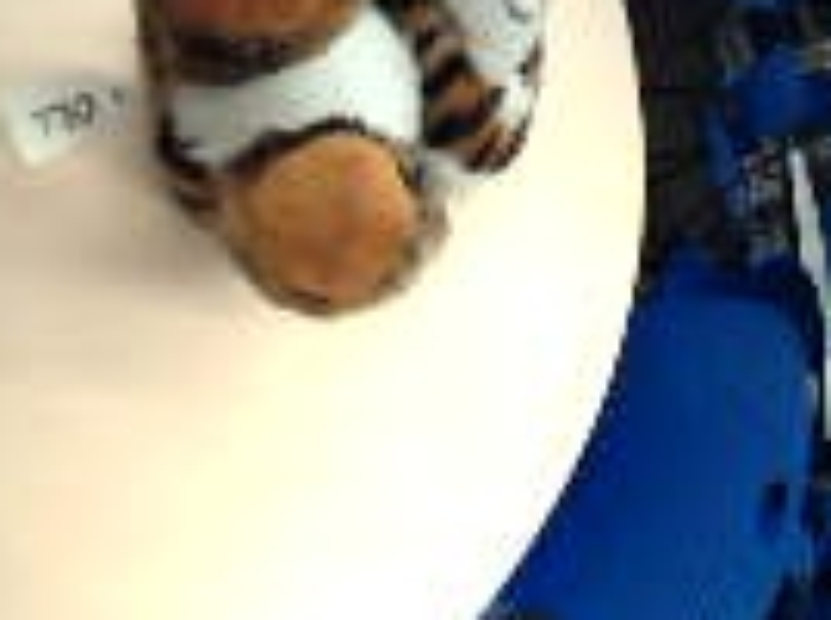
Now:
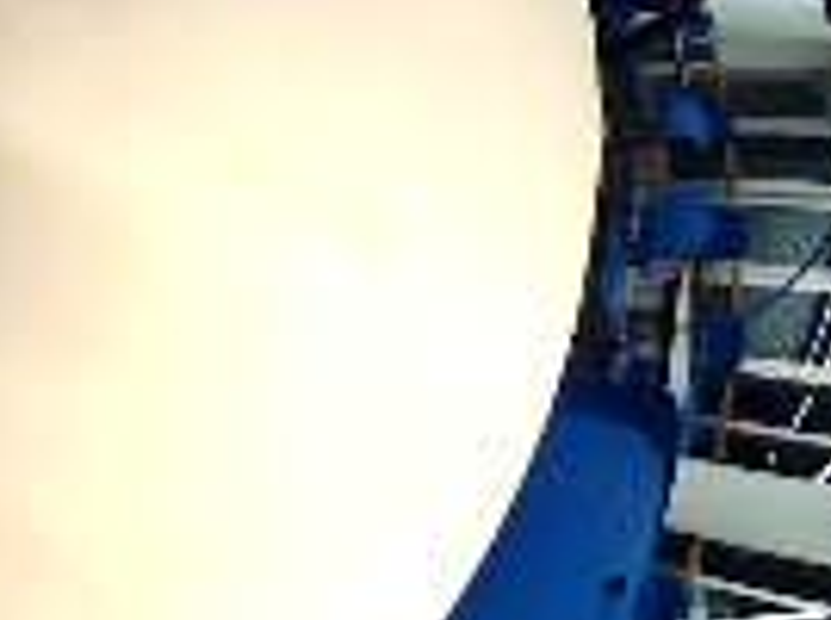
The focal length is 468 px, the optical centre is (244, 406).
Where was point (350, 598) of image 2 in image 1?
[391, 464]
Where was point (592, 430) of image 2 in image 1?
[720, 316]
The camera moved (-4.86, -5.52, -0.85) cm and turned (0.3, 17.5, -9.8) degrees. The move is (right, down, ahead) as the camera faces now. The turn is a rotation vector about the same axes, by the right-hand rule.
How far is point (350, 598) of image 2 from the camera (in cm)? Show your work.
Same point in image 1: (391, 464)
Lens distortion: too large to triangulate
Depth ≈ 19.0 cm
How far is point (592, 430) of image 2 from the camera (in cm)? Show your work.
Same point in image 1: (720, 316)
Lens distortion: too large to triangulate
Depth ≈ 57.3 cm
